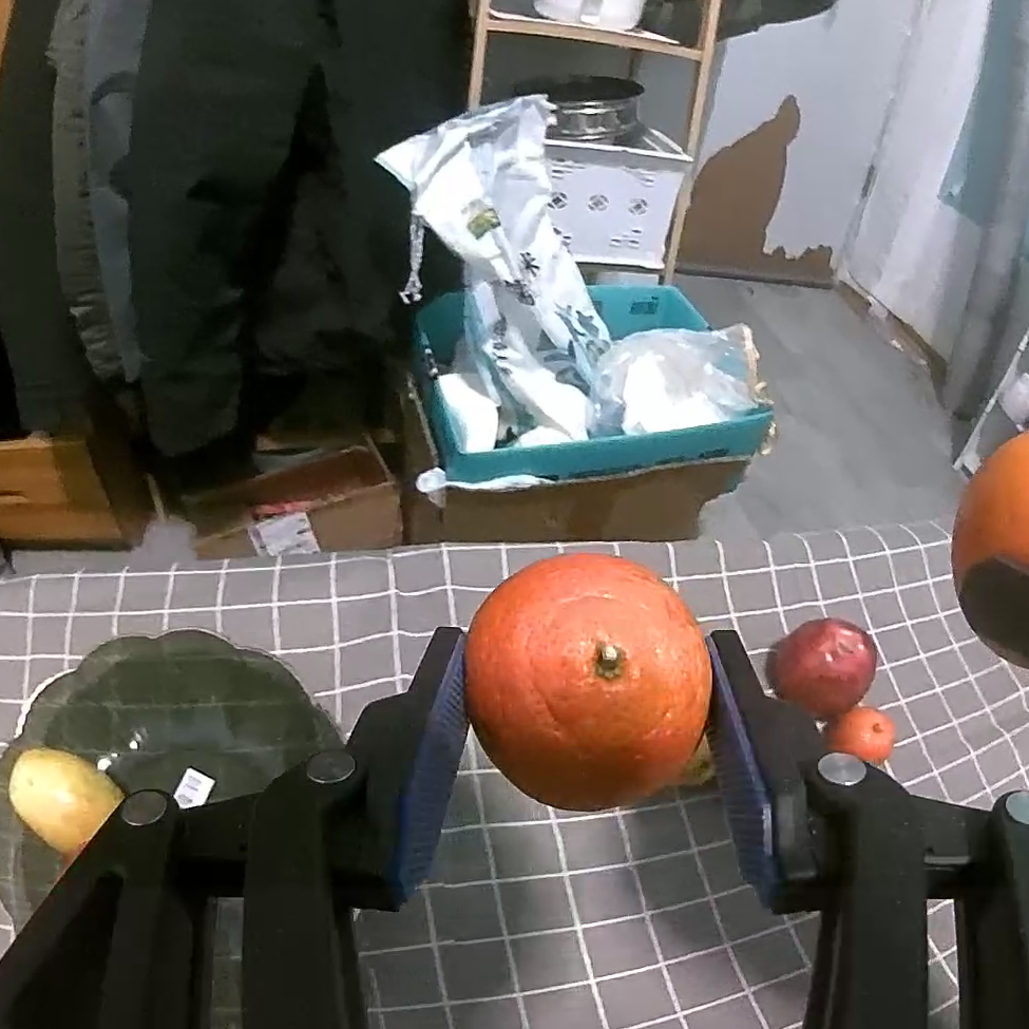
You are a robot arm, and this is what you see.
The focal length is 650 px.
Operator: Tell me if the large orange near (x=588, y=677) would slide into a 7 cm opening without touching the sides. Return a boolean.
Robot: True
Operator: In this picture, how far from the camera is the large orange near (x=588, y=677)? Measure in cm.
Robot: I'd estimate 9.0 cm.
